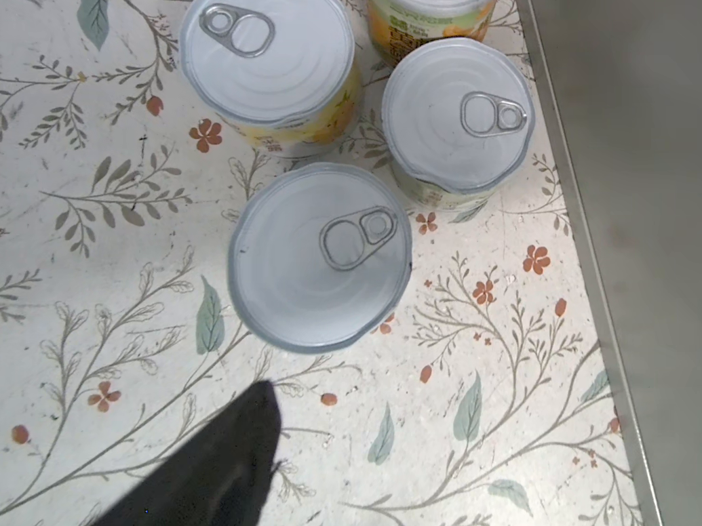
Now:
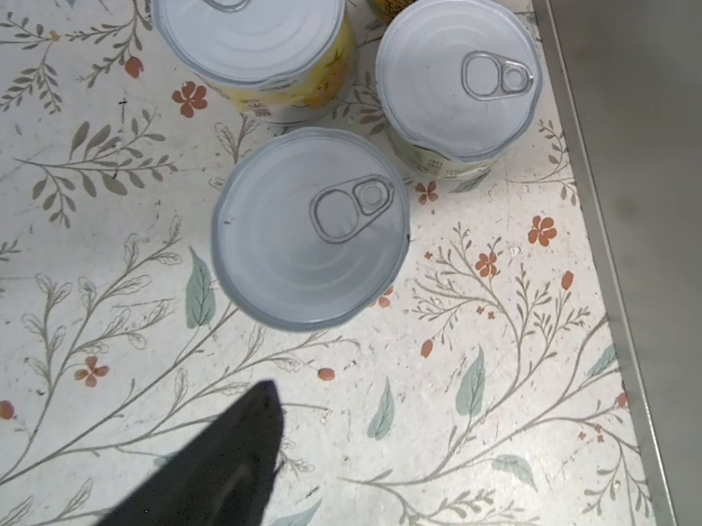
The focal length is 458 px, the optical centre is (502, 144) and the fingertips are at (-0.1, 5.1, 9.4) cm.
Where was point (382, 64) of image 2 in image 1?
[387, 104]
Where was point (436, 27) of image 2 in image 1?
[437, 70]
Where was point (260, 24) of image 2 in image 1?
[277, 68]
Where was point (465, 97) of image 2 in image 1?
[464, 134]
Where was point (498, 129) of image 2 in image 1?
[494, 163]
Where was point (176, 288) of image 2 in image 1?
[188, 315]
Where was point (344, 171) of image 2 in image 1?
[352, 203]
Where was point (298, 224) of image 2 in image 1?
[308, 253]
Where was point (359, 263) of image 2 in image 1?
[363, 289]
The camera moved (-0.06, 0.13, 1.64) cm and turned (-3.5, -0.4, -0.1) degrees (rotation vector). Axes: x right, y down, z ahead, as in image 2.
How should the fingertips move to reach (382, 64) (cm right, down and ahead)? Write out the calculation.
Match in image 1: (387, 104)
Lens distortion: small, but non-square pixels can throw off triangulation
Depth ≈ 19.9 cm
Right of the camera ≈ -5.2 cm
Down from the camera ≈ -3.3 cm
From the fingertips = (right, down, depth) - fingertips = (-5.2, -3.3, 19.9) - (-0.1, 5.1, 9.4) = (-5.1, -8.4, 10.5) cm
If I closed now, would that point be between the fingertips? no
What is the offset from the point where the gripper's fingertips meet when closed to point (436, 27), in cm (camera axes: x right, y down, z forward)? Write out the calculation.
Match in image 1: (437, 70)
Lens distortion: small, but non-square pixels can throw off triangulation
Depth ≈ 20.6 cm
Right of the camera ≈ -3.0 cm
Down from the camera ≈ -4.9 cm
From the fingertips = (right, down, depth) - fingertips = (-3.0, -4.9, 20.6) - (-0.1, 5.1, 9.4) = (-2.9, -10.0, 11.2) cm
If I closed now, would that point be between the fingertips? no
